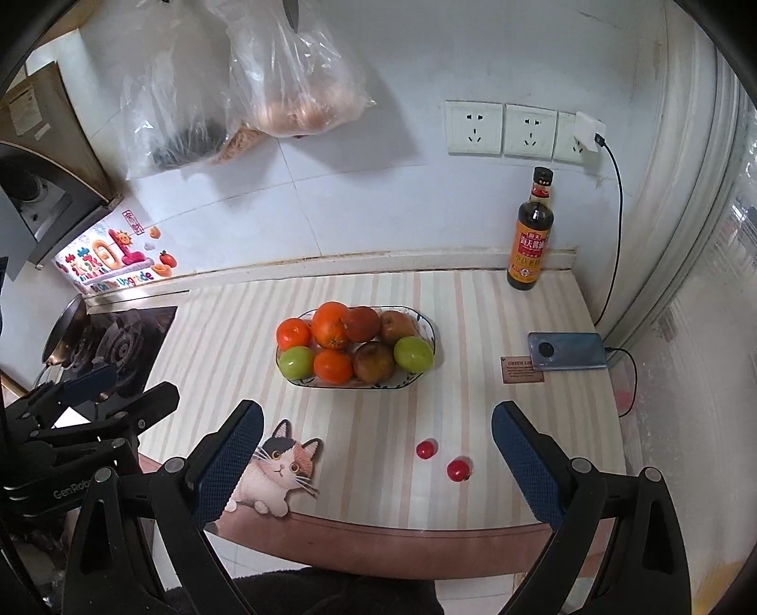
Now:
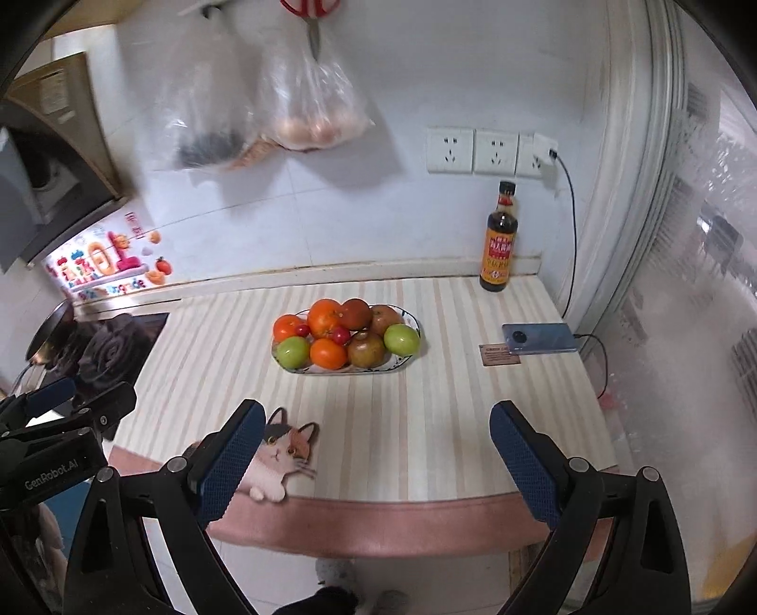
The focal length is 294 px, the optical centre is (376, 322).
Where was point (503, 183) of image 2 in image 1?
[538, 170]
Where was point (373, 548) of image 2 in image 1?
[370, 568]
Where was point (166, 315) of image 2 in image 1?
[174, 309]
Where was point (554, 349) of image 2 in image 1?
[582, 365]
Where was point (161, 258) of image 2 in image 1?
[164, 252]
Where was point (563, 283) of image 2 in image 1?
[600, 283]
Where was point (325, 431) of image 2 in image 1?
[328, 448]
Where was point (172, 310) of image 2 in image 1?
[181, 303]
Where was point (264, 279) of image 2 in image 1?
[272, 270]
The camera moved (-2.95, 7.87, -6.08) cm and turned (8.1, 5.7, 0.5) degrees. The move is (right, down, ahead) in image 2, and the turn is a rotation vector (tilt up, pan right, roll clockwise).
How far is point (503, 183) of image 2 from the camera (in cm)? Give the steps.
Match in image 1: (538, 170)
Lens distortion: too large to triangulate
Estimated depth ≈ 46.2 cm
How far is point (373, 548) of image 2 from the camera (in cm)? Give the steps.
Match in image 1: (370, 568)
Lens distortion: too large to triangulate
Estimated depth ≈ 30.7 cm
